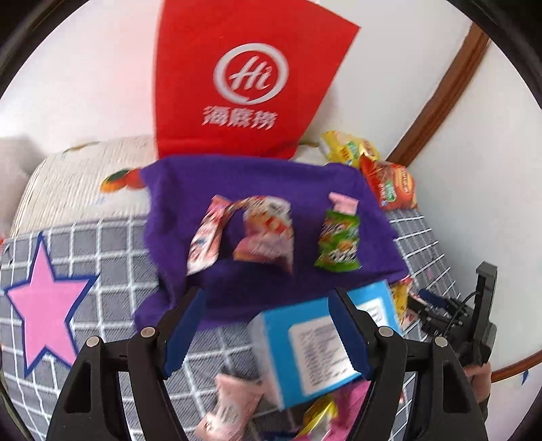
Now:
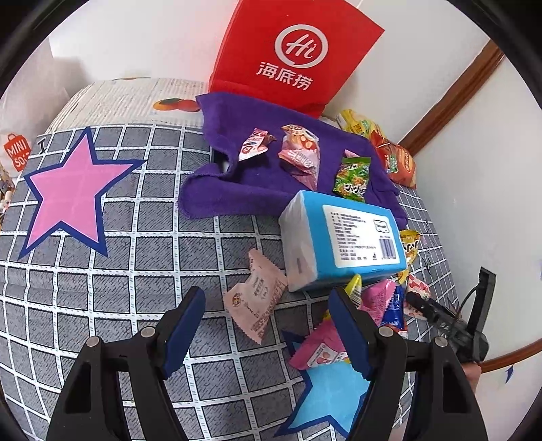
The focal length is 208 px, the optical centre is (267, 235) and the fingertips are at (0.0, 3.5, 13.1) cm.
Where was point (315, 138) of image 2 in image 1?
[283, 211]
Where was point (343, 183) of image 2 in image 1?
[327, 252]
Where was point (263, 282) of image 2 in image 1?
[232, 408]
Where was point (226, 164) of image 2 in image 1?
[172, 290]
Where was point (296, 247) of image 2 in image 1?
[265, 370]
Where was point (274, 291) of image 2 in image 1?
[247, 409]
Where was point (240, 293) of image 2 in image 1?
[211, 422]
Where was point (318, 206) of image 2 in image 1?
[283, 332]
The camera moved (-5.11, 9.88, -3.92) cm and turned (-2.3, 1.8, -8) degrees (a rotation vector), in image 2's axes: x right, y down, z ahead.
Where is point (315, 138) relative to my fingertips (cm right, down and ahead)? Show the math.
In image 1: (283, 211)
Lens distortion: too large to triangulate
Depth by eye: about 25.3 cm
Right of the camera: about 6.4 cm
Down from the camera: about -12.9 cm
Offset = (right, down, depth) - fingertips = (6.4, -12.9, 25.3) - (0.0, 3.5, 13.1) = (6.4, -16.4, 12.2) cm
Between the fingers? no
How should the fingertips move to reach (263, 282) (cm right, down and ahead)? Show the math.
In image 1: (232, 408)
Lens distortion: too large to triangulate
Depth by eye: about 17.6 cm
Right of the camera = (x - centre x) * depth / focal length = (263 - 267) * 17.6 / 208 = -0.3 cm
Down from the camera = (y - centre y) * depth / focal length = (282 - 235) * 17.6 / 208 = 4.0 cm
Offset = (right, down, depth) - fingertips = (-0.3, 4.0, 17.6) - (0.0, 3.5, 13.1) = (-0.3, 0.5, 4.5) cm
Between the fingers? no
